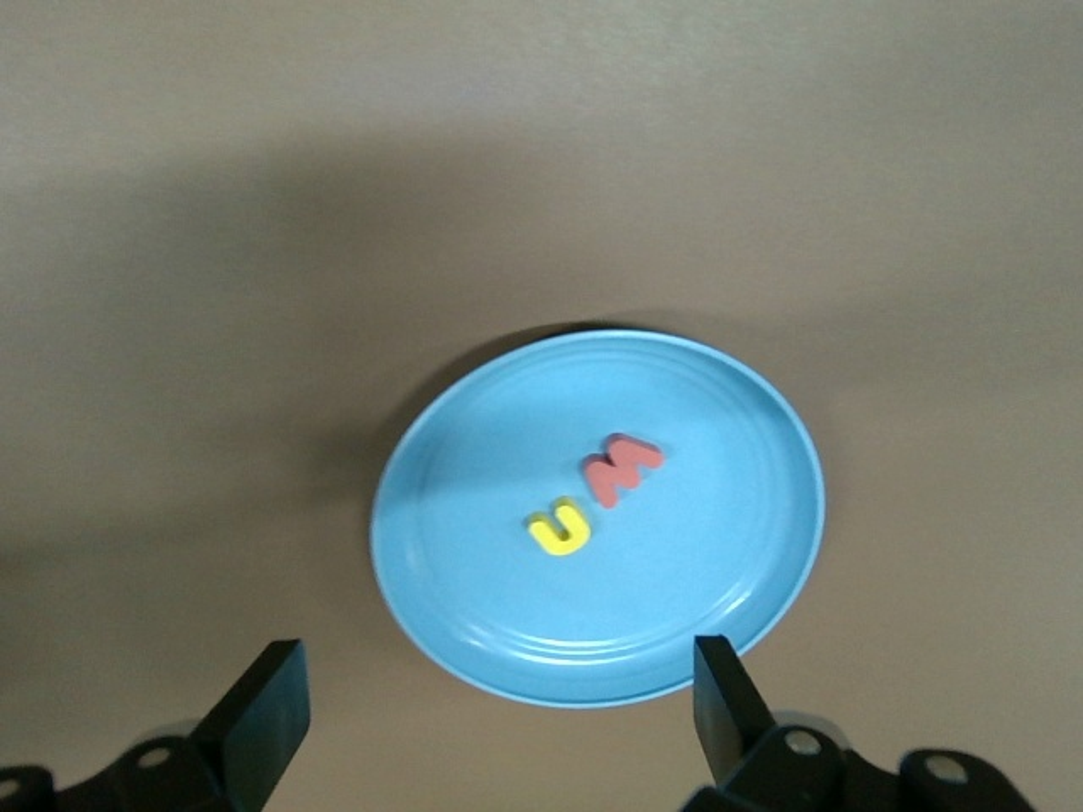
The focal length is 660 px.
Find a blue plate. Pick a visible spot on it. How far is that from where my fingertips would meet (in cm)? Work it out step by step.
Where the fingertips would meet: pixel (501, 647), depth ≈ 16.4 cm
Blue plate: pixel (704, 545), depth ≈ 31.4 cm
Ahead = object depth - fingertip depth = 31.4 - 16.4 = 15.0 cm
Right of the fingertips ≈ 8.7 cm
Down from the fingertips ≈ 0.6 cm
Total distance = sqrt(ahead^2 + right^2 + down^2) = sqrt(15.0^2 + 8.7^2 + 0.6^2) = 17.4 cm
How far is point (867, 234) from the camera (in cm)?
26.2
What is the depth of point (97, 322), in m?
0.254
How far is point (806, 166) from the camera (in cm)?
24.9
